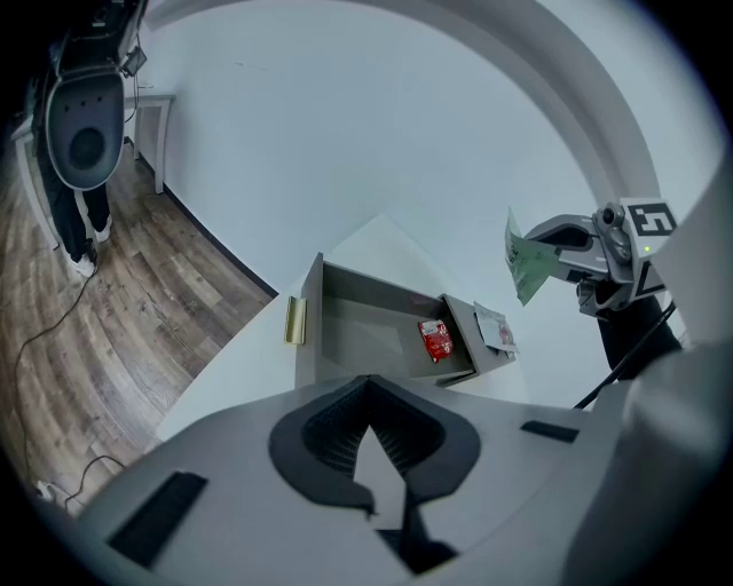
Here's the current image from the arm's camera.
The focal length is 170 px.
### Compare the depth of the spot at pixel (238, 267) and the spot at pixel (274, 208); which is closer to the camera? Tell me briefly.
The spot at pixel (274, 208), by the look of it.

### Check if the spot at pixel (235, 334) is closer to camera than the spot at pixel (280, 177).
no

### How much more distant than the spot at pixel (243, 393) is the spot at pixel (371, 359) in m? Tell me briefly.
My estimate is 0.080 meters.

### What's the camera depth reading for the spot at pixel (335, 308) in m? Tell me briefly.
0.188 meters or so.

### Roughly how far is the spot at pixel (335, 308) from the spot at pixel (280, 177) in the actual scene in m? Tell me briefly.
Around 0.651 meters.

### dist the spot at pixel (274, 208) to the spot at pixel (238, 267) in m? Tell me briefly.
Around 0.528 meters.

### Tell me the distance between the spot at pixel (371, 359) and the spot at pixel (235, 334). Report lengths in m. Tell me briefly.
The distance is about 0.899 meters.

